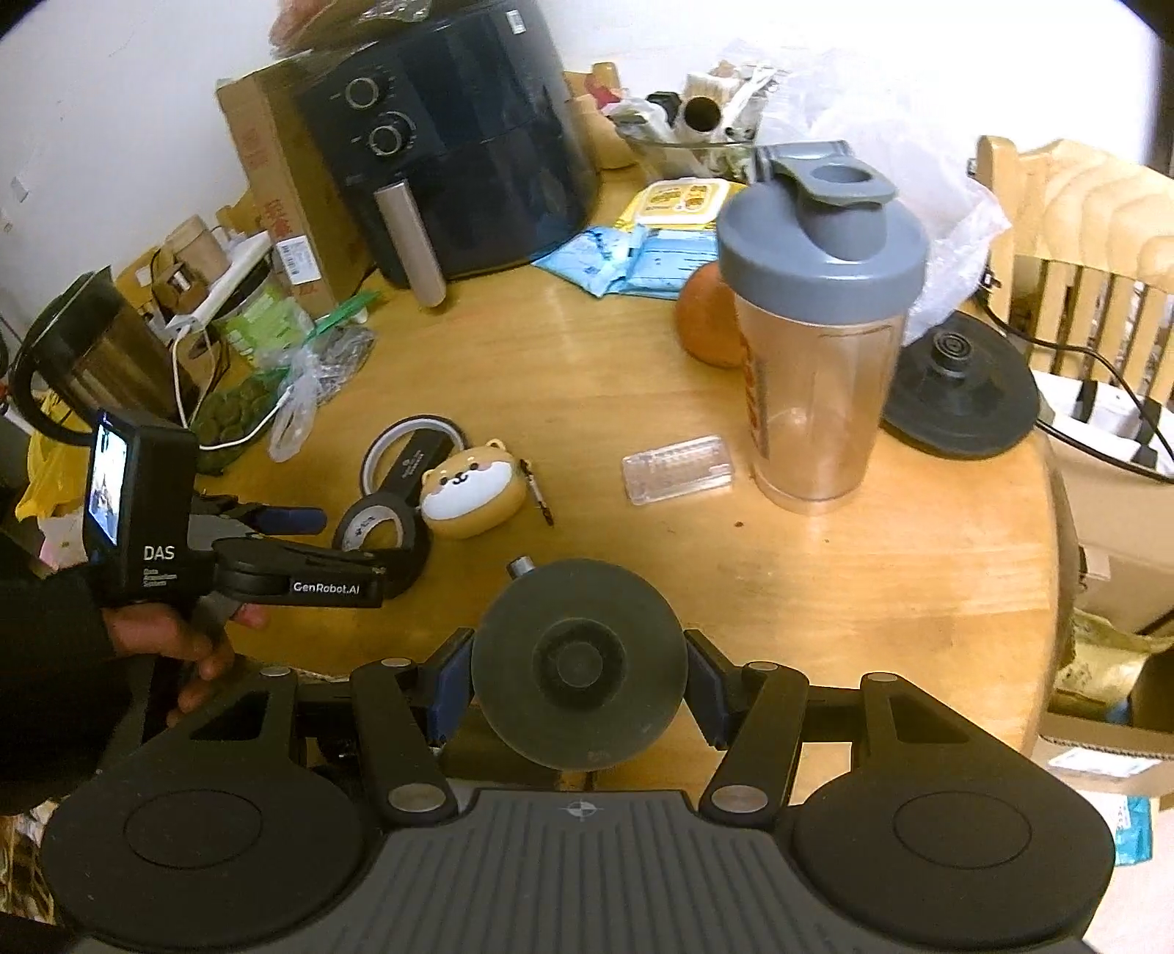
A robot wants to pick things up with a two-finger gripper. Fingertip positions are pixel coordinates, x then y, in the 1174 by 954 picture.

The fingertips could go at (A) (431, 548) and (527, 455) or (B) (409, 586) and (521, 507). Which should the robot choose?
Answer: A

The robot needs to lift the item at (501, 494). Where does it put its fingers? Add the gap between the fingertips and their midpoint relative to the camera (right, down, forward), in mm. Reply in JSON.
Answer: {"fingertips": [[426, 536], [535, 462]], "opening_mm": 88, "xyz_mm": [-65, -7, 360]}

